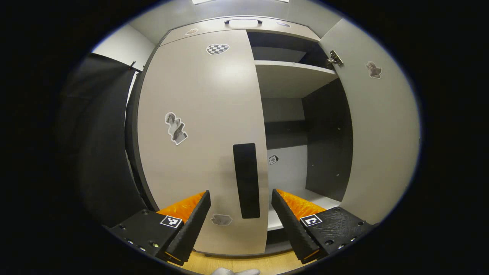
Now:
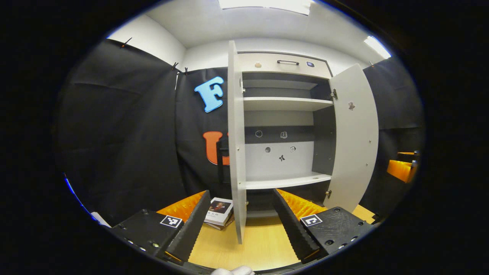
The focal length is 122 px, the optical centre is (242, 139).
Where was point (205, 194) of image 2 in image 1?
on the gripper
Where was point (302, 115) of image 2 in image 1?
[286, 106]
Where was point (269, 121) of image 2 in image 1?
hidden
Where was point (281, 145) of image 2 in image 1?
hidden
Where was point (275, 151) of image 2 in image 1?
hidden
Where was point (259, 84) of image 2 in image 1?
hidden
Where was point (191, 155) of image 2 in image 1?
hidden
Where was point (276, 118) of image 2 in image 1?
hidden
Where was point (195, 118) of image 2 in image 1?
hidden
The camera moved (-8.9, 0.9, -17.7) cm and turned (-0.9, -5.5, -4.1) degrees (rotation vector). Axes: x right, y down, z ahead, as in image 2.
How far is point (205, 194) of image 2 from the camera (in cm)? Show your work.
Match in image 1: it moves with the camera, so can't triangulate
Depth ≈ 13.5 cm
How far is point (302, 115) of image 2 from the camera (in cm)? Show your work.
Match in image 1: (286, 106)
Lens distortion: too large to triangulate
Depth ≈ 62.9 cm
